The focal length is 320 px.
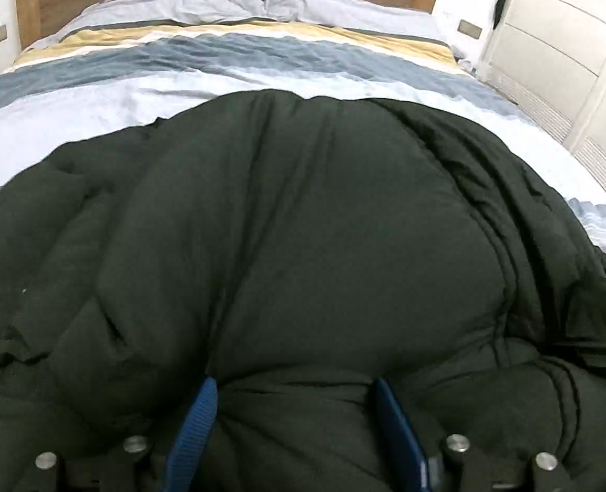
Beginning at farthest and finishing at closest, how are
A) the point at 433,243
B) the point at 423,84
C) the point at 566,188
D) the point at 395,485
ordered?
1. the point at 423,84
2. the point at 566,188
3. the point at 433,243
4. the point at 395,485

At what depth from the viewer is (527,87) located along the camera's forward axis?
1.24 meters

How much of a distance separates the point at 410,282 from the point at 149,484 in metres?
0.10

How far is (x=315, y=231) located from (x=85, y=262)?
0.09 m

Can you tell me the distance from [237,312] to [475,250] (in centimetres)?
9.8

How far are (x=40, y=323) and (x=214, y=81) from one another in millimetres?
451

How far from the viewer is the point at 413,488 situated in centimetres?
5.7

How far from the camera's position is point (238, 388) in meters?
0.10

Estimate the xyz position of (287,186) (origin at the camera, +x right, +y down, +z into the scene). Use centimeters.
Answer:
(-0.6, -2.3, 12.5)

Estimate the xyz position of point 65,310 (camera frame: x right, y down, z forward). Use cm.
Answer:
(-8.8, 2.0, 9.5)

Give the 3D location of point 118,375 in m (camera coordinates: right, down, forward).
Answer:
(-0.057, 0.038, 0.082)

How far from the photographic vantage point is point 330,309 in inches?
4.21

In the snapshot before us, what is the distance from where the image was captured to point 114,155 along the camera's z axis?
0.528 ft

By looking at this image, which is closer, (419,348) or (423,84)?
(419,348)

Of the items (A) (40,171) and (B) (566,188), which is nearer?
(A) (40,171)

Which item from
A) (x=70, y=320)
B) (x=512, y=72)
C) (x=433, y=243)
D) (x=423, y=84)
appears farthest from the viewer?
(x=512, y=72)

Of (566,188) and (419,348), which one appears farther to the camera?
(566,188)

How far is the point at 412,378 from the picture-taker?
109 millimetres

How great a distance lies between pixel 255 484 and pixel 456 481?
0.183 feet

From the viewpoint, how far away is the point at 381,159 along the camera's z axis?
5.29 inches

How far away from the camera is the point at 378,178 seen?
0.13 metres

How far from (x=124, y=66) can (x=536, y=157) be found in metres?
0.84

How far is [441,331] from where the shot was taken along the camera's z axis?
0.11 meters
